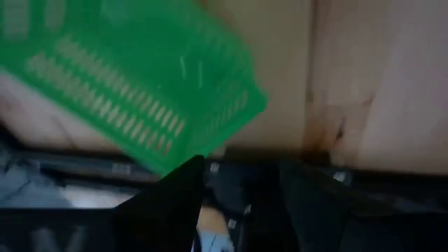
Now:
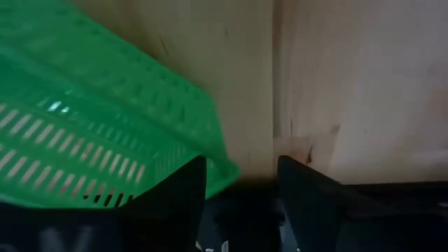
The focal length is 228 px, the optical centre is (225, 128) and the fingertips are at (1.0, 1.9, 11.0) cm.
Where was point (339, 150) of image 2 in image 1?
[371, 128]
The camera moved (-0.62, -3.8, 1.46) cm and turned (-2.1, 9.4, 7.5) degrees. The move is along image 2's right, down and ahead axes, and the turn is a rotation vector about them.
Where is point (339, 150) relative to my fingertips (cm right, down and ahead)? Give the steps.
In image 1: (371, 128)
Lens distortion: small
With the camera's turn undone = (371, 128) rotated by (2.1, -9.4, -7.5) degrees = (322, 105)
Parallax in y = 105 − 150 = -45 px
Pixels from centre = 105 − 128 = -23 px
Depth = (focal length × move down − pixels from centre × move ahead) / parallax = (228 × (-3.8) − (-23) × 1.46) / (-45) = (-866.4 − (-33.58)) / (-45) = -832.82 / (-45) = 18.5 cm
Right of the camera = (x − centre x) × depth / focal length = (339 − 225) × 18.5 / 228 = 9.2 cm
Down from the camera = (y − centre y) × depth / focal length = (150 − 128) × 18.5 / 228 = 1.8 cm
Offset = (right, down, depth) − fingertips = (9.2, 1.8, 18.5) − (1.0, 1.9, 11.0) = (8.2, -0.1, 7.5) cm
Would the fingertips close on that exact spot? no
